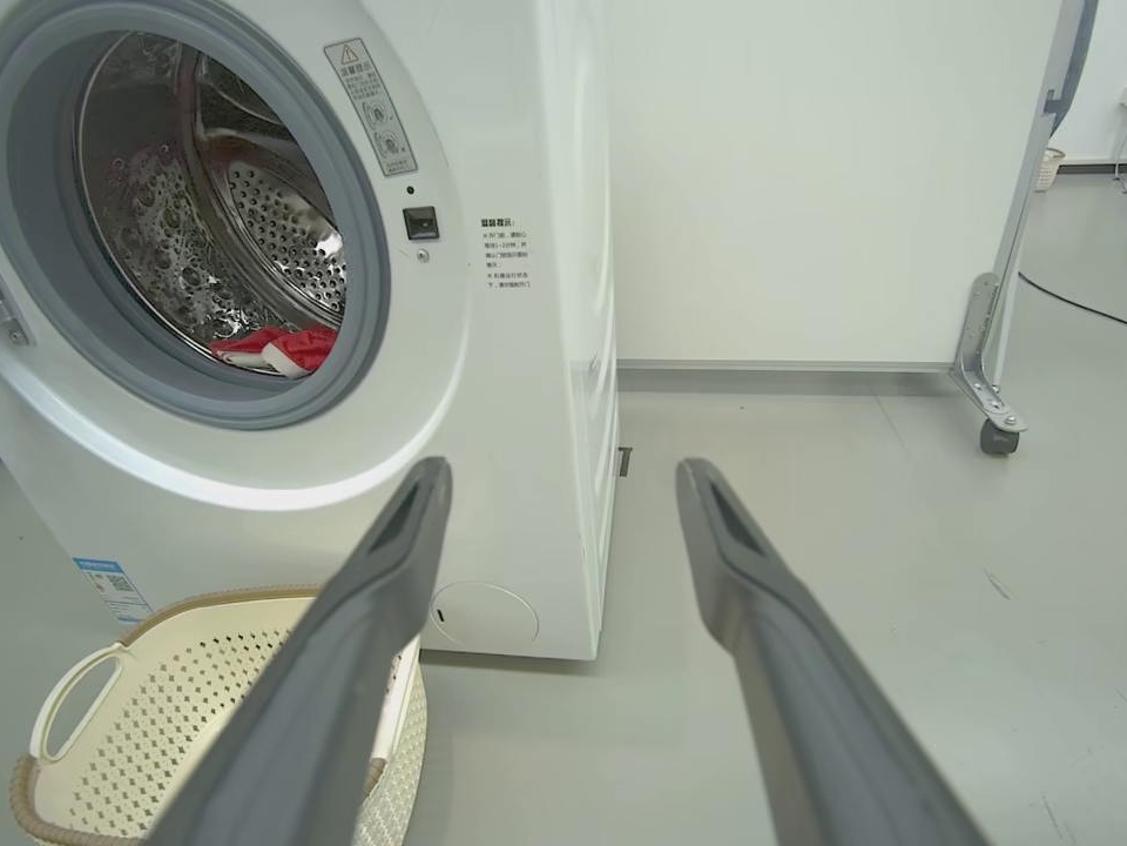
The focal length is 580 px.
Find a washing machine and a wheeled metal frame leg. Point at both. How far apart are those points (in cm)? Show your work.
Washing machine: at (121, 183), depth ≈ 56.9 cm
Wheeled metal frame leg: at (1003, 430), depth ≈ 82.6 cm
Difference in the image plane ≈ 111.3 cm
Depth difference = 82.6 − 56.9 = 25.7 cm
Total distance = √(difference in the image plane² + depth difference²) = √(111.3² + 25.7²) = 114.2 cm
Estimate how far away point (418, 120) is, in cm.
34.4
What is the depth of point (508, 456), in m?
0.458
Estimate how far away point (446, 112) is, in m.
0.325
